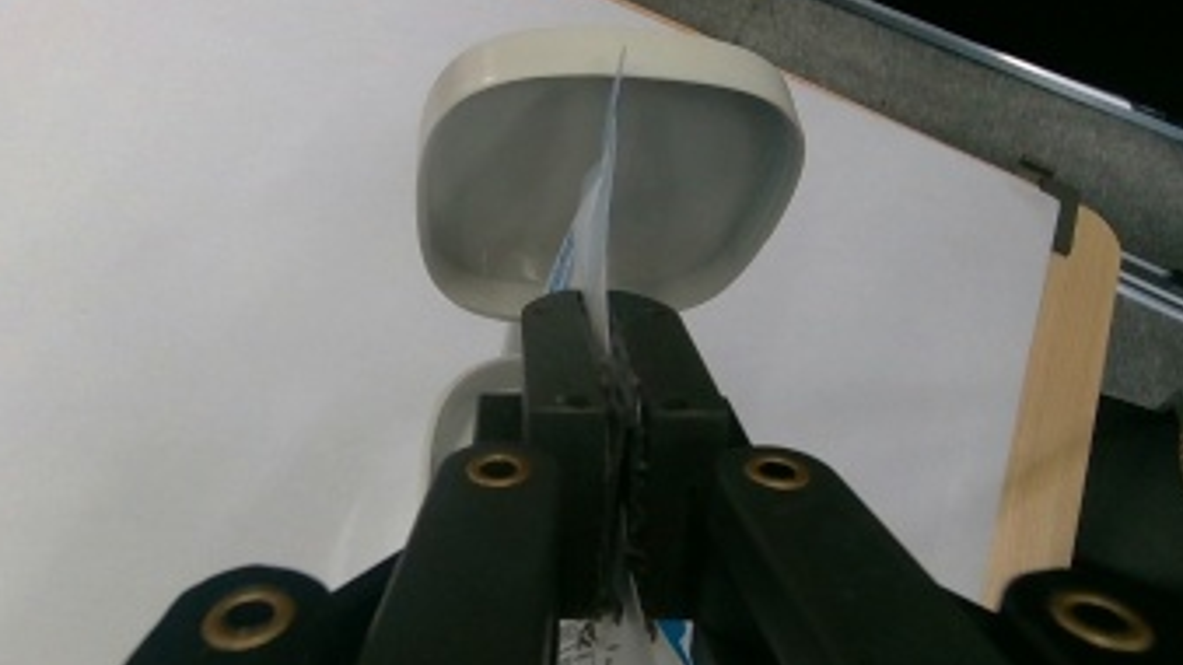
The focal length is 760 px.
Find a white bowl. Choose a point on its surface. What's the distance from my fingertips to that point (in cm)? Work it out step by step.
Where the fingertips would meet: at (611, 418), depth ≈ 11.2 cm
White bowl: at (502, 183), depth ≈ 15.5 cm
Forward = object depth − fingertip depth = 15.5 − 11.2 = 4.3 cm
Right of the fingertips ≈ -1.8 cm
Down from the fingertips ≈ -4.5 cm
Total distance = √(forward² + right² + down²) = √(4.3² + (-1.8)² + (-4.5)²) = 6.5 cm
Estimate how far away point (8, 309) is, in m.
0.28
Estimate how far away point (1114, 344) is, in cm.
115.3
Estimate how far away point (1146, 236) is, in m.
1.25
